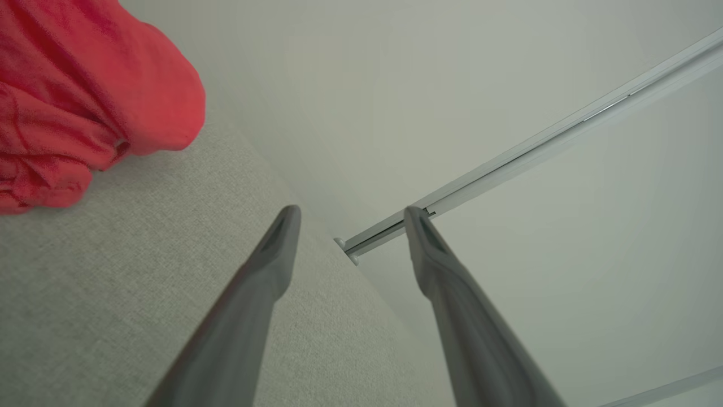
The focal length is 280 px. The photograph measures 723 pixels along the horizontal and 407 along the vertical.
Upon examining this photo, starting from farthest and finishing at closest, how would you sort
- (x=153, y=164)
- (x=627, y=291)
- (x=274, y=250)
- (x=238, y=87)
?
(x=627, y=291), (x=238, y=87), (x=153, y=164), (x=274, y=250)

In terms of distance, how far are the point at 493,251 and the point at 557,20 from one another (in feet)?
1.867

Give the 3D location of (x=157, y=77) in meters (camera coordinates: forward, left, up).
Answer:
(0.172, 0.130, 0.077)

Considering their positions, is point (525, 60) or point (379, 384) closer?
point (379, 384)

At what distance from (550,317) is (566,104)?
64.6cm

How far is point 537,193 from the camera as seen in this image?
2.299ft

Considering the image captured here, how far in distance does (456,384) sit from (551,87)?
2.433 ft

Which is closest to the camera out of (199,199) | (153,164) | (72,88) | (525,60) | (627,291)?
(72,88)

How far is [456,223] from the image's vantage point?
2.467ft

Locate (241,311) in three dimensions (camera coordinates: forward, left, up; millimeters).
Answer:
(69, 30, -29)

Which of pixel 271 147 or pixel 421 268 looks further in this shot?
pixel 271 147

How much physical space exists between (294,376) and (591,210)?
816mm

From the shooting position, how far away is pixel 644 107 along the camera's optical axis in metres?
0.597

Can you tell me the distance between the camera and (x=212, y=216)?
0.856ft

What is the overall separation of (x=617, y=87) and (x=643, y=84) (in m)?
0.047

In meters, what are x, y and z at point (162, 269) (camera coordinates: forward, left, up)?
(0.196, 0.143, -0.052)

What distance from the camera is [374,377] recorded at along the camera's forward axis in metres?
0.344

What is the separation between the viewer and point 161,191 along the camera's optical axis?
9.00 inches

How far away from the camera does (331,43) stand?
598 mm

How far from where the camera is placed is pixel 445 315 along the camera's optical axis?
0.227 feet

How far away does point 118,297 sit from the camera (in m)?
0.165

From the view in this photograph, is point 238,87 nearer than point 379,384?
No

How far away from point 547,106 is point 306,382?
71.6 centimetres
